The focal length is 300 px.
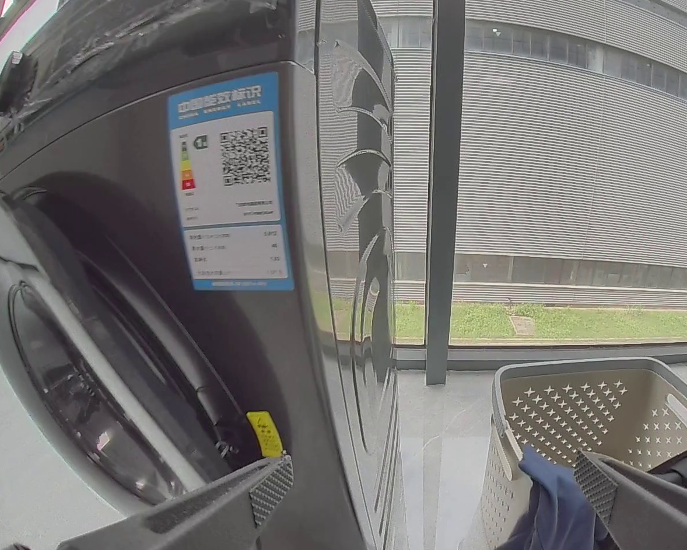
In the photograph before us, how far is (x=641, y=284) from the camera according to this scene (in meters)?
0.77

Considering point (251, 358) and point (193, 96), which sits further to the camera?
point (251, 358)

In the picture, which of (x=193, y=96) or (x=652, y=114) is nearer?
(x=193, y=96)

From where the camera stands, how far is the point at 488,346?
1.00 m

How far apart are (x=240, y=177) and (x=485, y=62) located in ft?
2.96

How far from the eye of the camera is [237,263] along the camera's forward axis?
6.74 inches

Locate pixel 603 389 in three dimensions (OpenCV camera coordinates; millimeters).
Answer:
(487, 216, 411)

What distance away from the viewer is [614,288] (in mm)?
805

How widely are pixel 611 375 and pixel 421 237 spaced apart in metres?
0.62

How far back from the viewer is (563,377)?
0.42m

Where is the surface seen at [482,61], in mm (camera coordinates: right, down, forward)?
(353, -627, 712)

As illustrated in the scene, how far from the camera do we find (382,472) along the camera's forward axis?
388 millimetres

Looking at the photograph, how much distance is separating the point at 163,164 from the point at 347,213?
12.8cm

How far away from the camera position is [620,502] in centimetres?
4.5

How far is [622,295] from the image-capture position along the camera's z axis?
2.637 ft

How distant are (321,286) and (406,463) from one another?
2.217 ft

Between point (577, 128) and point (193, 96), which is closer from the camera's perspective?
point (193, 96)
